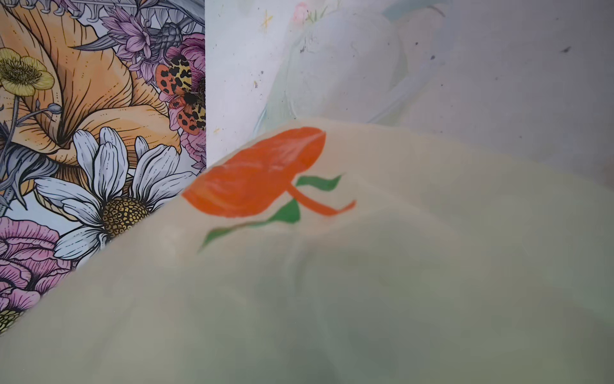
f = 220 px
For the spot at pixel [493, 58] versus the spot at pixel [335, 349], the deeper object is the spot at pixel [493, 58].
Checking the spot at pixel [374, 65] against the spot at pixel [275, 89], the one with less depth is the spot at pixel [374, 65].
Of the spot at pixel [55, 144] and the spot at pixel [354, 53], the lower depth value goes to the spot at pixel [354, 53].
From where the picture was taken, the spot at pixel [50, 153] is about 34.4 cm away.
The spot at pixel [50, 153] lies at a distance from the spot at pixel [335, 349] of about 50.4 cm.
